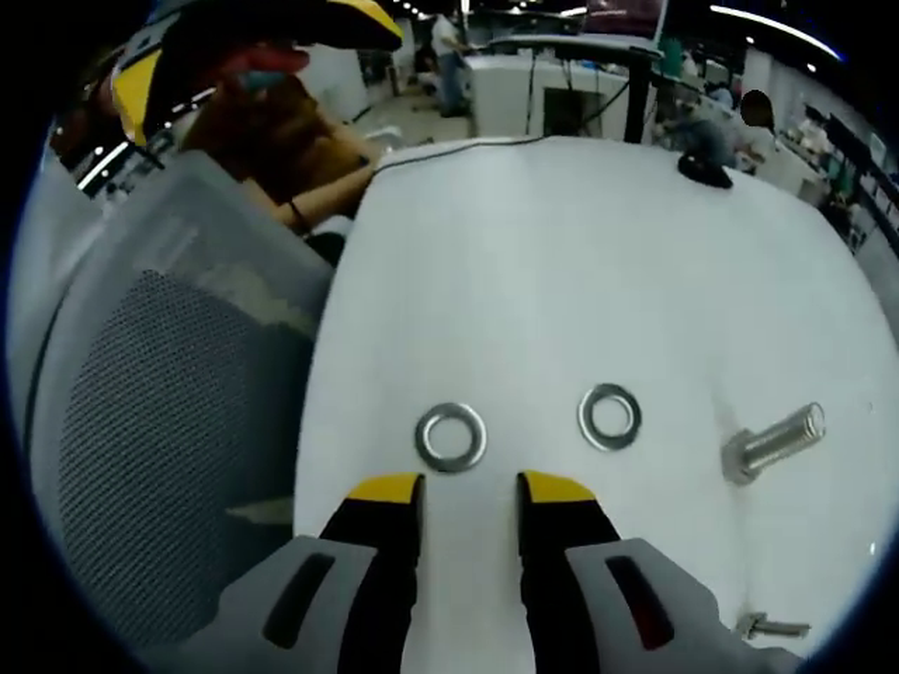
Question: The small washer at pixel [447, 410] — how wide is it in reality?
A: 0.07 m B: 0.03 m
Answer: B

